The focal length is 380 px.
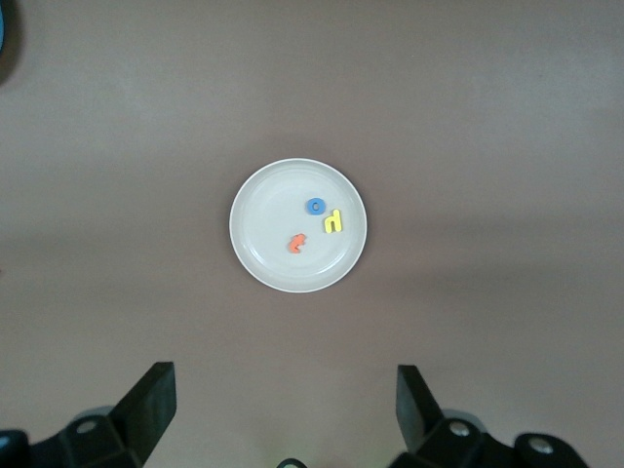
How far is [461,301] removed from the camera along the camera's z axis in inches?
23.48

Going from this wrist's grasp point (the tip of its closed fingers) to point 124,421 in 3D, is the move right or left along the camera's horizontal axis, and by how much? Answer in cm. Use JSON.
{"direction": "left", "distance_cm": 4.6}

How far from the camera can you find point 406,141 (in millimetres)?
542

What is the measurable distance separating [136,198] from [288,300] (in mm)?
280

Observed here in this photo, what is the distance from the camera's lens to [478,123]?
535mm

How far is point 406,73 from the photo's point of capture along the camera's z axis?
1.709 feet

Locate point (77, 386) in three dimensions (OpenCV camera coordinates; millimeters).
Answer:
(-407, 260, 642)

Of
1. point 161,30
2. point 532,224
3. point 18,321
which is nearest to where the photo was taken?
point 161,30

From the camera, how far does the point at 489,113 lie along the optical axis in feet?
1.744

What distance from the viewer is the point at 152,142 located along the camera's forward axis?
54.6cm

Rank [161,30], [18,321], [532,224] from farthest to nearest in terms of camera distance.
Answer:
[18,321], [532,224], [161,30]

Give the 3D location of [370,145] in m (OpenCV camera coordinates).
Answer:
(0.080, -0.129, 0.544)

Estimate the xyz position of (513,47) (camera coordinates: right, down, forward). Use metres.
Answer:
(0.272, -0.258, 0.511)

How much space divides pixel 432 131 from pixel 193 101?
0.343 meters

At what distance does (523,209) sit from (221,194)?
45.1 centimetres

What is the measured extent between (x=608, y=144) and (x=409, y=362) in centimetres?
44.0

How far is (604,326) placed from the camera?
0.602 metres

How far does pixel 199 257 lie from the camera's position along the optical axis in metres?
0.586

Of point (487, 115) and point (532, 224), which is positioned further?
point (532, 224)

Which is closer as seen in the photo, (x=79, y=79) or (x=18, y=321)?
(x=79, y=79)

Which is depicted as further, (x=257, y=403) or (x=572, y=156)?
(x=257, y=403)

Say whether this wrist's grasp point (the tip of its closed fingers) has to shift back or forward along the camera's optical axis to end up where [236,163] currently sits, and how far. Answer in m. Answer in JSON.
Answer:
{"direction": "forward", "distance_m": 0.388}

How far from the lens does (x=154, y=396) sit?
129 mm

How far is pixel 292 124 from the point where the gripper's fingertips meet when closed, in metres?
0.434

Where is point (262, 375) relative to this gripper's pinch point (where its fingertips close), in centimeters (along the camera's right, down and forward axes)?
(-7.6, 17.6, 46.8)

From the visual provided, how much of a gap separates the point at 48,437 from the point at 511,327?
32.33 inches

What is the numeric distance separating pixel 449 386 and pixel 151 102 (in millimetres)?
646
